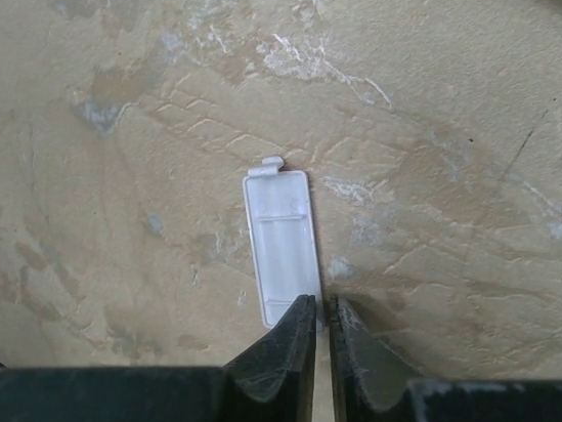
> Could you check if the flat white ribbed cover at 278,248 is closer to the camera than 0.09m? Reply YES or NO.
NO
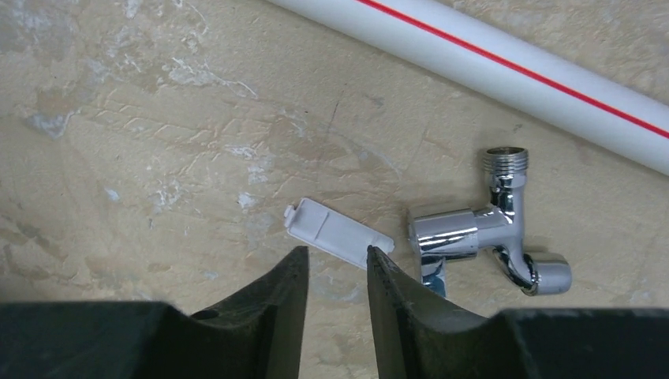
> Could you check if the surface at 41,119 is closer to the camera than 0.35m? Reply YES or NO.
YES
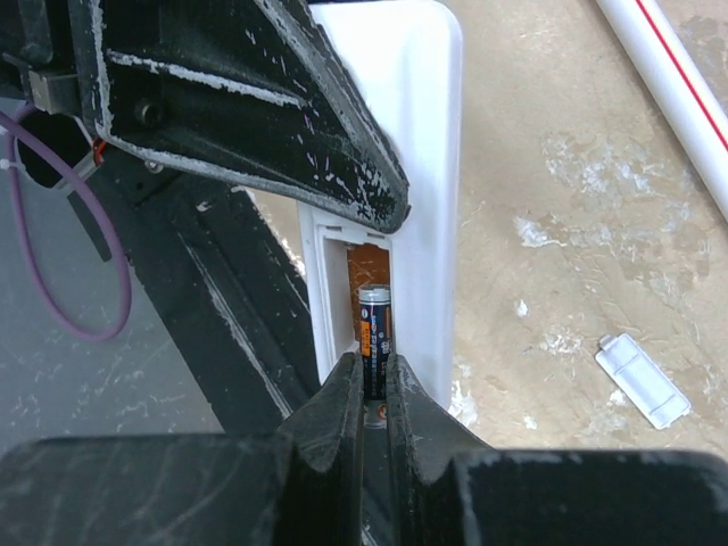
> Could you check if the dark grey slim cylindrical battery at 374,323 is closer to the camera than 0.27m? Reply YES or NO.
YES
